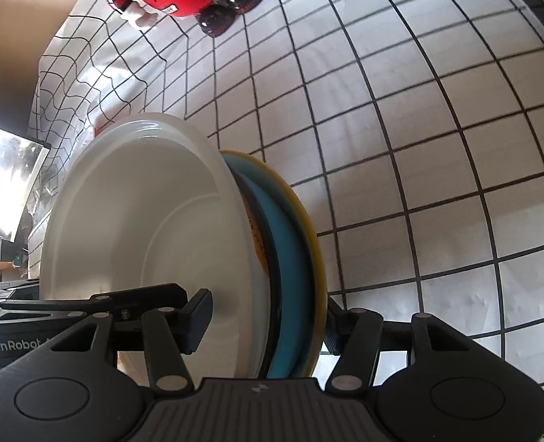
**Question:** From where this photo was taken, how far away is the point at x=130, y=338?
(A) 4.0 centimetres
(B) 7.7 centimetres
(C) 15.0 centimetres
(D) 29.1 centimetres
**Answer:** (B)

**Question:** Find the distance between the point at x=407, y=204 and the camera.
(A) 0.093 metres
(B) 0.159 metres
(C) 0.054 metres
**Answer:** (B)

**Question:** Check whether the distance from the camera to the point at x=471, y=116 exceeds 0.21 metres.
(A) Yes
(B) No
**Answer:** (B)

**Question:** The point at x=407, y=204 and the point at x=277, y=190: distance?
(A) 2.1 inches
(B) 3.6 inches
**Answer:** (B)

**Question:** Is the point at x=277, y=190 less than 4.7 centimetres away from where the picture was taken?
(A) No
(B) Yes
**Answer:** (A)

